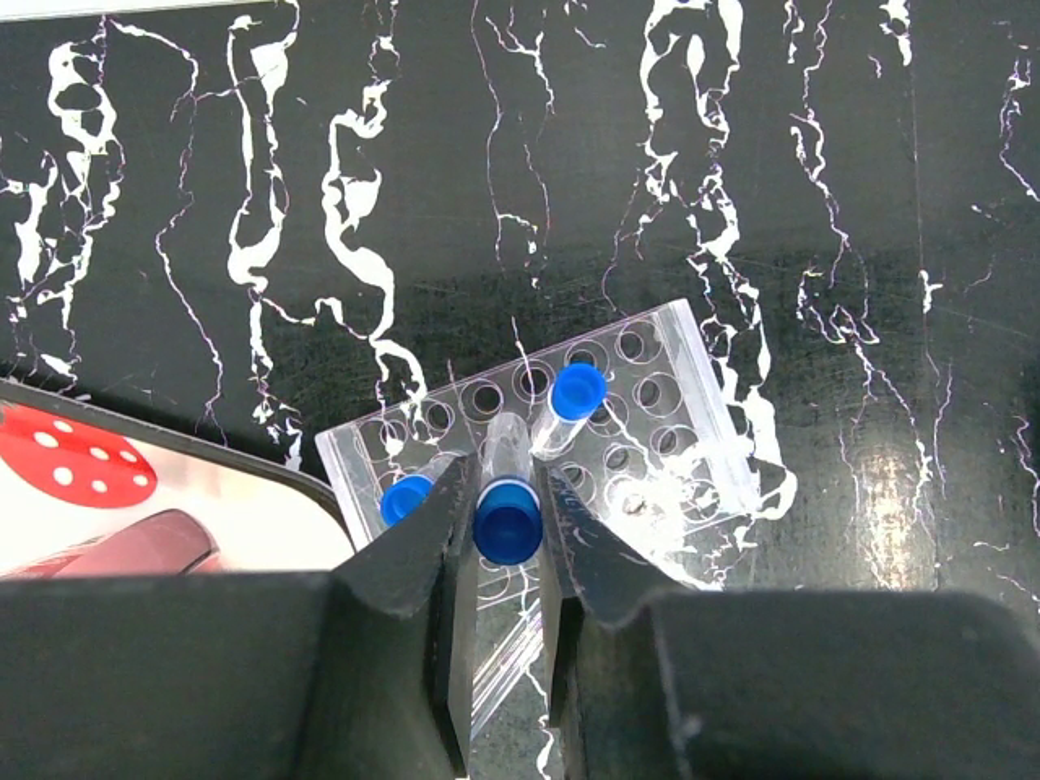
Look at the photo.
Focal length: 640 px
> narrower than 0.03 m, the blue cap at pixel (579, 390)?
yes
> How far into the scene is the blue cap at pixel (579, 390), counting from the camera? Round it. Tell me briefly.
The blue cap at pixel (579, 390) sits about 0.16 m away.
